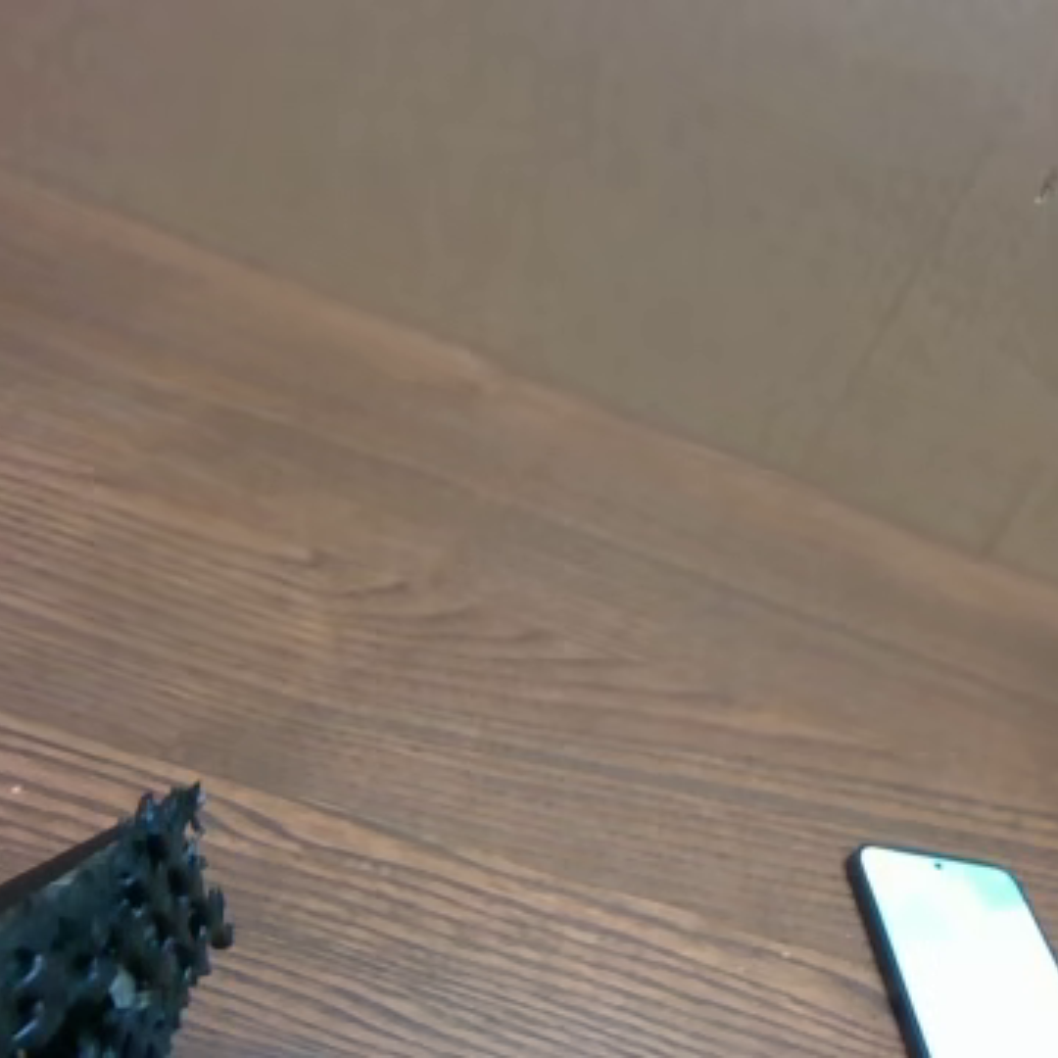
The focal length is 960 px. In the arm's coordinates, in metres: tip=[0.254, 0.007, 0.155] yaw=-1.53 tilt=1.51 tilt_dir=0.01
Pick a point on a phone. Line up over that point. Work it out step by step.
Phone: pixel (983, 994)
Going straight down, the gripper lands: below the image
Gap right in the image ≈ 0.192 m
Gap up in the image ≈ 0.135 m
Image right, in the arm's axes = (cos(yaw), sin(yaw)) = (cos(-1.53), sin(-1.53)) = (0.041, -0.999)
Image up, in the arm's axes = (-sin(yaw), cos(yaw)) = (0.999, 0.041)
Move = gap right * image right + gap up * image up = 0.192 * (0.041, -0.999) + 0.135 * (0.999, 0.041) = (0.143, -0.186) m
New position = tip + move = (0.254, 0.007) + (0.143, -0.186) = (0.397, -0.179) m
Distance to move = sqrt(0.143^2 + (-0.186)^2) = 0.235 m
Lined up to begin with (within 0.02 m)? 0.235 >= 0.02, so no
